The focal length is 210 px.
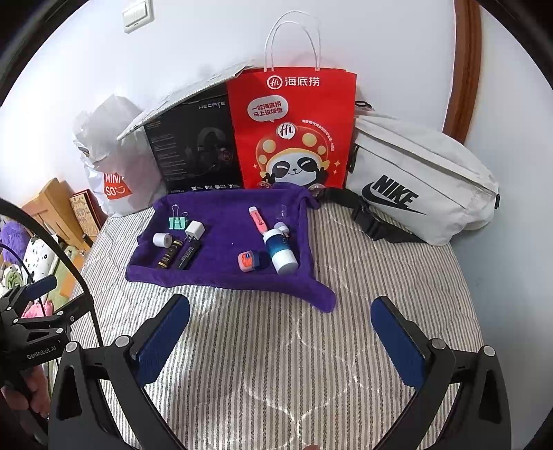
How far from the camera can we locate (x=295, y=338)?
0.918 ft

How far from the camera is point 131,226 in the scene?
0.453m

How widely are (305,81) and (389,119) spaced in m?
0.169

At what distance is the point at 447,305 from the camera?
281 mm

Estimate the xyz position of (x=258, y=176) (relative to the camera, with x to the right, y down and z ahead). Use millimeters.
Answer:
(-49, -126, 444)

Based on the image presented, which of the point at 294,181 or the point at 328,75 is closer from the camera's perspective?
the point at 328,75

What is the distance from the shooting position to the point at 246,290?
1.097ft

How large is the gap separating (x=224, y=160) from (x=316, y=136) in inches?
8.01

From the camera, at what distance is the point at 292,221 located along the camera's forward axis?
0.417 meters

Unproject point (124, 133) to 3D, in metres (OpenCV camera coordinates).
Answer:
(-0.303, -0.196, 0.292)

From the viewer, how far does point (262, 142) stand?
0.387 meters

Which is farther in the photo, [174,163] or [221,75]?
[174,163]

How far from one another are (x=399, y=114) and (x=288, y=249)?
44.1cm

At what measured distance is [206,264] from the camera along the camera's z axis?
36.5cm

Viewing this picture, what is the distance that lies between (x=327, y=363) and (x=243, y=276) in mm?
178

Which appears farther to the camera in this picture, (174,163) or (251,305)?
(174,163)

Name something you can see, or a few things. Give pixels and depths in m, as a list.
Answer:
- blue-and-white bottle (280,252): 0.332 m
- white Nike waist bag (418,187): 0.320 m
- small orange case (247,261): 0.343 m
- purple towel (221,277): 0.312 m

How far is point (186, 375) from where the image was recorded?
0.239 metres
